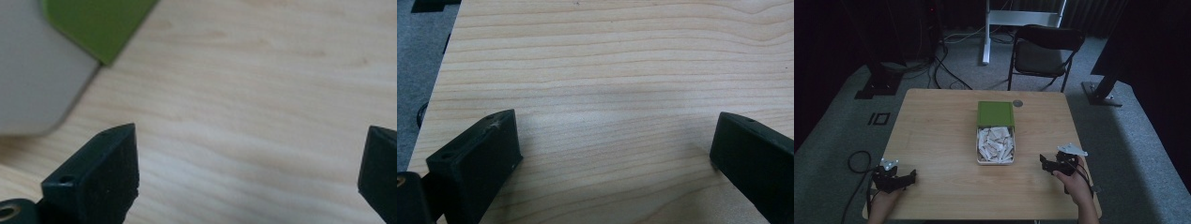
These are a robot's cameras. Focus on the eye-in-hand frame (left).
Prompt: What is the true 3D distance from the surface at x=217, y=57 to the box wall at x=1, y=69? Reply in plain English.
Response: About 144 mm.

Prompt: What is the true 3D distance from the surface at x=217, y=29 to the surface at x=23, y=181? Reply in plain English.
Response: About 186 mm.

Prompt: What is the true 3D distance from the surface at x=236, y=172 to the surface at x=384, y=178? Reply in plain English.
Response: About 100 mm.

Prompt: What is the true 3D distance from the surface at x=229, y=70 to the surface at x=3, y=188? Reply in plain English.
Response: About 170 mm.

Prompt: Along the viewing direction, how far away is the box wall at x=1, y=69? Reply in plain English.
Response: I'd estimate 159 mm.

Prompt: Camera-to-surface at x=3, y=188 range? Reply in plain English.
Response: 183 mm or so.

